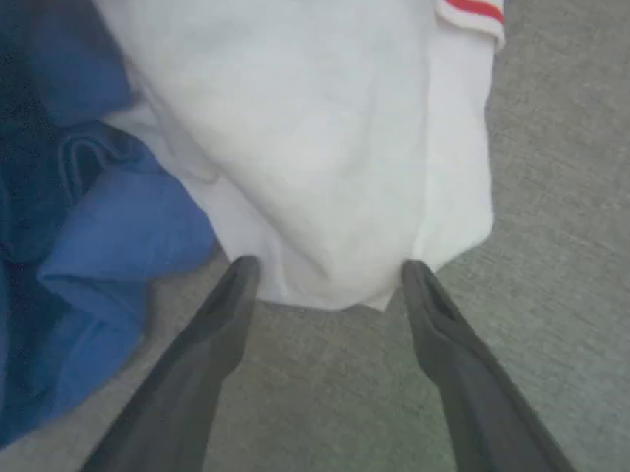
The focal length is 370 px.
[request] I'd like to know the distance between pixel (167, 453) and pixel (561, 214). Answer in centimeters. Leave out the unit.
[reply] 12.0
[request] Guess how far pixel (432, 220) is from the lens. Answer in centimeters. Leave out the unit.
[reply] 11.1
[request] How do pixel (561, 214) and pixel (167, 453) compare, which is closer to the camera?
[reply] pixel (167, 453)
